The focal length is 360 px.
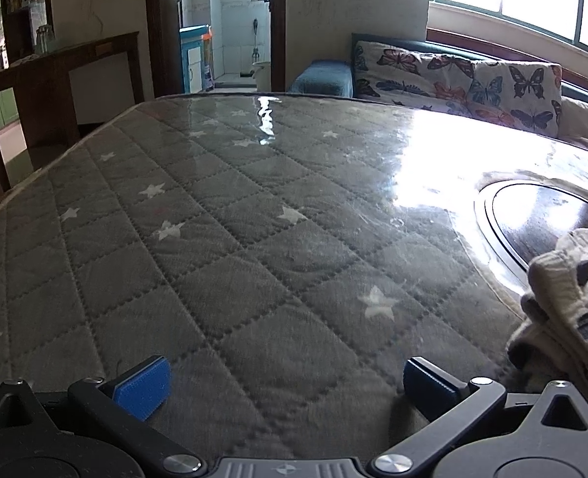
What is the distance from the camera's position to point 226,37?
11.845 ft

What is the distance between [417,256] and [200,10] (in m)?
4.305

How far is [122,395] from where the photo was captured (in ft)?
0.299

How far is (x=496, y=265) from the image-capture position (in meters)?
0.204

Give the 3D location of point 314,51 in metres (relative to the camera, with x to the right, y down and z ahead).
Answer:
(0.118, -1.038, 1.824)

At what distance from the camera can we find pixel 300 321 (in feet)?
0.540

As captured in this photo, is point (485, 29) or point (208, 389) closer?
point (208, 389)

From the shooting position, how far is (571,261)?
0.124 m

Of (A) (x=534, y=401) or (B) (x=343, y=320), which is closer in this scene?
(A) (x=534, y=401)

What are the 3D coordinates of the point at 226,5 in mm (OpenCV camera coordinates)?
(-756, -2691, 3484)

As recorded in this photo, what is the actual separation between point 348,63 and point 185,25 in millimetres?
2750

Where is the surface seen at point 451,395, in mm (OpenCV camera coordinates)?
(48, 47, 96)

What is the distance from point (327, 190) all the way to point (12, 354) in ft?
0.764

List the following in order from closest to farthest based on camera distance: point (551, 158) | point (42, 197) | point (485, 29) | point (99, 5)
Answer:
point (42, 197), point (551, 158), point (99, 5), point (485, 29)

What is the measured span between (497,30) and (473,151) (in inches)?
97.47

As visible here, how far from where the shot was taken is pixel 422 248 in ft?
0.703

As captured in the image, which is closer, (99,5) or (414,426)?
(414,426)

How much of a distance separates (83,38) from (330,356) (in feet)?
8.743

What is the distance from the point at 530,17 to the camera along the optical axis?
195.1 cm

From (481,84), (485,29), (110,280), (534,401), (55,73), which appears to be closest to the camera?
(534,401)

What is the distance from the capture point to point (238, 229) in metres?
0.225

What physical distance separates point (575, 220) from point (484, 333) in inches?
8.19

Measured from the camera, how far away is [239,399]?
0.428 feet
